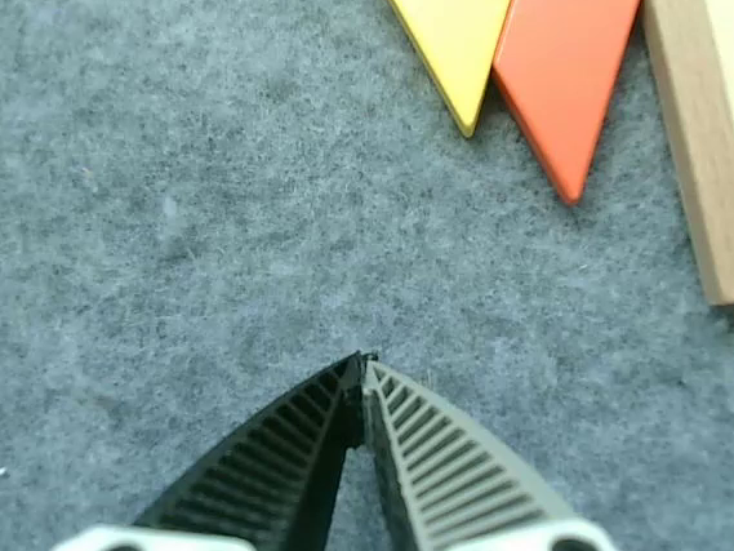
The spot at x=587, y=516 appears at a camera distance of 12 centimeters.
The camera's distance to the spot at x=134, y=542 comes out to 7 centimeters.
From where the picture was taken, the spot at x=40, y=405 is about 15 centimeters away.
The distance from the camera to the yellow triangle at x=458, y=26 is 13 centimeters.
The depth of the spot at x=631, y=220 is 13 centimeters.
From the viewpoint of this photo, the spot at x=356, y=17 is 14 centimeters away.
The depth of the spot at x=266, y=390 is 14 centimeters.
